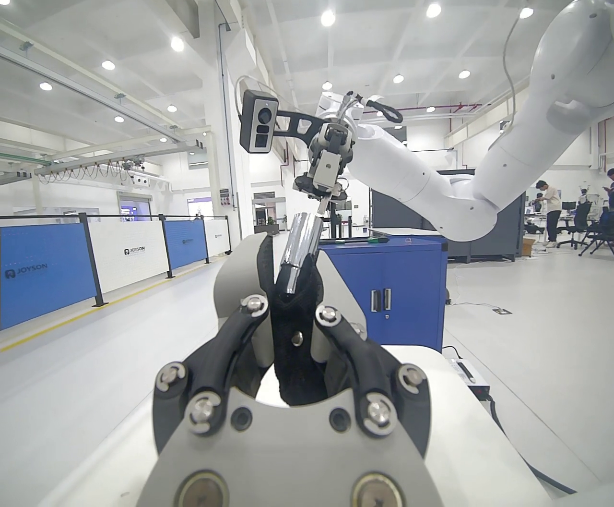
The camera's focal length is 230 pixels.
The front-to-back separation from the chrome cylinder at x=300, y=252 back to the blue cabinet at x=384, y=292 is ninety-nine centimetres.
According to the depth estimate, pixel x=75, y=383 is one hundred thirty-seven centimetres from the camera.
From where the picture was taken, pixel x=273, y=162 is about seven hundred forty-one centimetres away.
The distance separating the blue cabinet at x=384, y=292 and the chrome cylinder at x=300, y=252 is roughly one hundred ten centimetres.
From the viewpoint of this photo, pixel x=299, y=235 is fourteen centimetres away.
